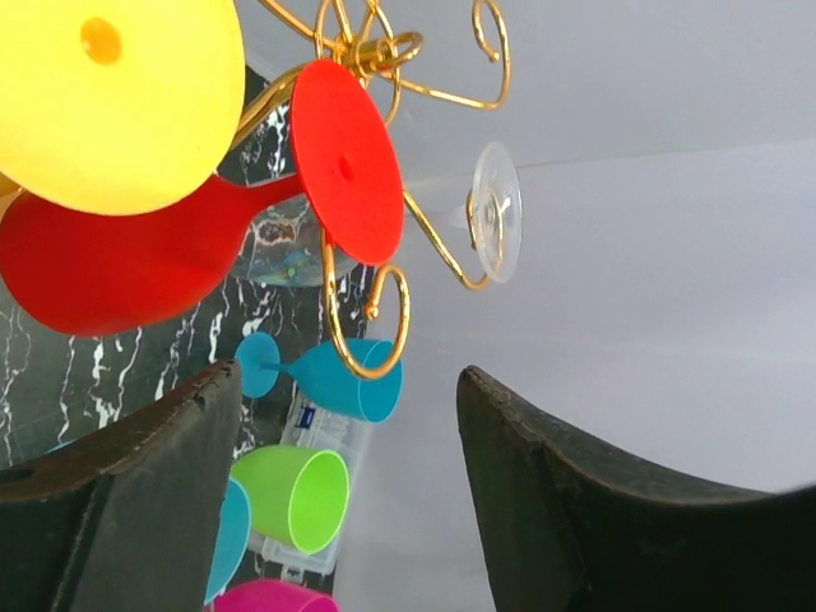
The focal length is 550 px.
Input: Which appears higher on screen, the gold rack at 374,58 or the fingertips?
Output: the gold rack at 374,58
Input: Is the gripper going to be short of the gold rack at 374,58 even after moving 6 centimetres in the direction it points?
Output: yes
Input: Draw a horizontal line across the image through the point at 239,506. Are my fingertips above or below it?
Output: above
